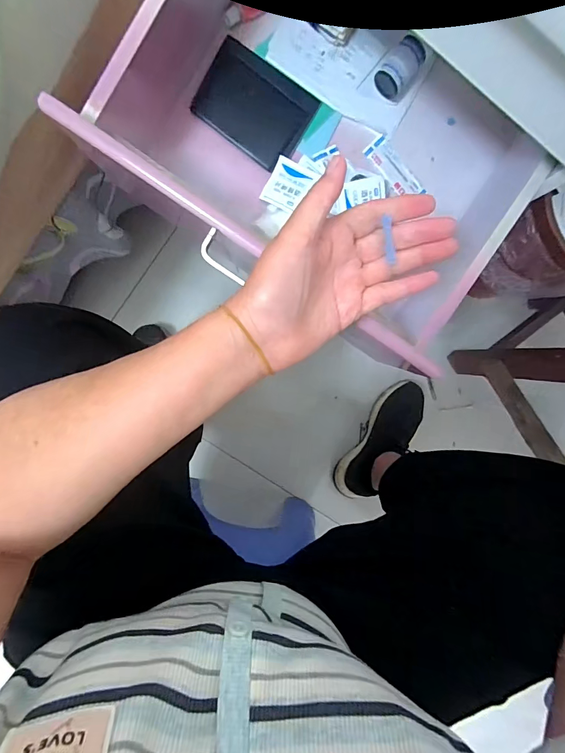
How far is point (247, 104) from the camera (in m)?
0.39
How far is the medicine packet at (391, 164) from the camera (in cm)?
41.4
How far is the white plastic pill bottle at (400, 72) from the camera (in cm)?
38.0
